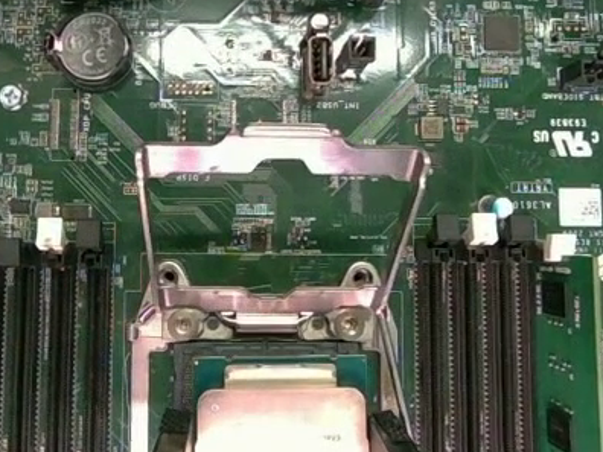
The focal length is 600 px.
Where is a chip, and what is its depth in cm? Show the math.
Position in the image: (501, 28)
Edge pixels: (501, 14), (501, 52)
Span in the image = 52 − 14 = 38 px
True span ≈ 1.2 cm
Depth = focal length × true span / span in the image = 600 × 1.2 / 38 = 18.9 cm
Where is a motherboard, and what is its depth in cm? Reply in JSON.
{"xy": [545, 248], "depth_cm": 16.0}
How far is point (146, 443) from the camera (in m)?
0.166
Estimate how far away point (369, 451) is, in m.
0.142
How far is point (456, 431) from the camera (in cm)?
16.8
